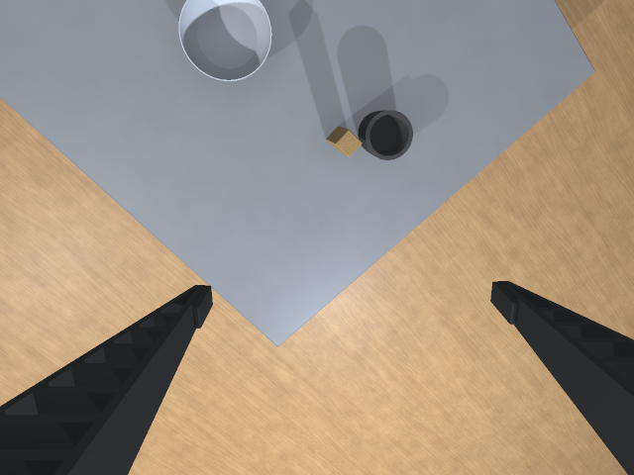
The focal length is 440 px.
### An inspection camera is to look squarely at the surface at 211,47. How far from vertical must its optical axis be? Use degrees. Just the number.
0

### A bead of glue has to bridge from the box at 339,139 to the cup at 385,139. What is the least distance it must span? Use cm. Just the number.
0.9

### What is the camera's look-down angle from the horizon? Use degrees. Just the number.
71

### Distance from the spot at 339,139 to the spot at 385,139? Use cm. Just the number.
8.9

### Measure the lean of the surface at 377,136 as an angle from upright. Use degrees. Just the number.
90

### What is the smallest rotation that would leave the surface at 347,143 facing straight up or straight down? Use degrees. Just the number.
1

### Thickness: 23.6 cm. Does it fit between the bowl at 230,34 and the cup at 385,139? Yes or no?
No.

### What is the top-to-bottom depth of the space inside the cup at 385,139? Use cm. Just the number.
3.8

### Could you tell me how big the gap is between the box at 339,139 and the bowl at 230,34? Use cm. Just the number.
10.9

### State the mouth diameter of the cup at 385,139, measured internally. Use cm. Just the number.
4.6

